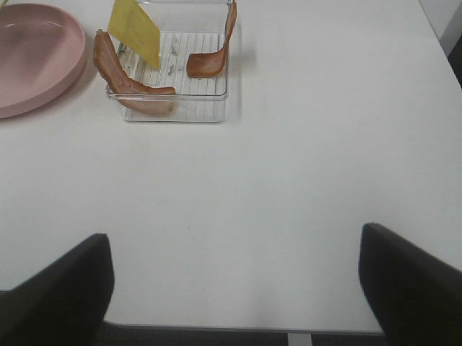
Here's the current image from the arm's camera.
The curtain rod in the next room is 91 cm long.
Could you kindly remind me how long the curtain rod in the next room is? 91 cm
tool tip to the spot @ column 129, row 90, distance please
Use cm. 32.4 cm
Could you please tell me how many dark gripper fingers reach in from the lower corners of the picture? two
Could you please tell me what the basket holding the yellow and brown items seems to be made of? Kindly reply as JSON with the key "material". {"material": "metal wire"}
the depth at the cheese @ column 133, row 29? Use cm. 45.4 cm
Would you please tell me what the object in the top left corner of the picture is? a pink plate
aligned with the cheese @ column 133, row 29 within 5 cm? Nope
